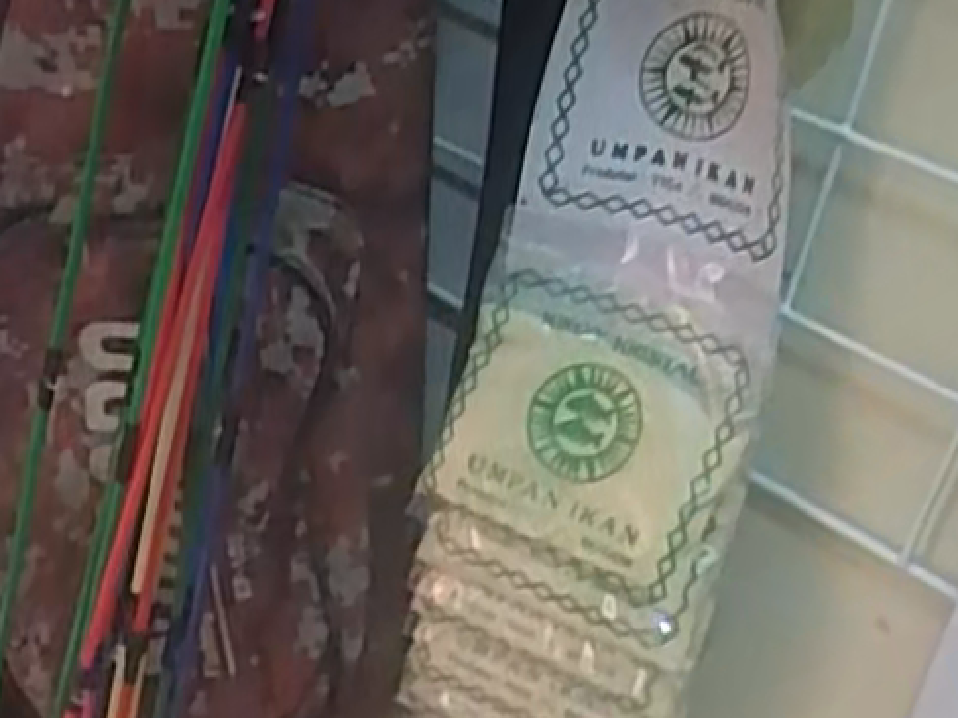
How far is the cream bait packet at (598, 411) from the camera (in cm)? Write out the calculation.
Edge pixels: (701, 253), (577, 627)
Physical span ≈ 12.7 cm
Apparent span = √((701 - 577)² + (627 - 253)²) = 394 px
Focal length ≈ 1370 px
Distance = focal length · physical span / apparent span = 1370 · 12.7 / 394 = 44.2 cm
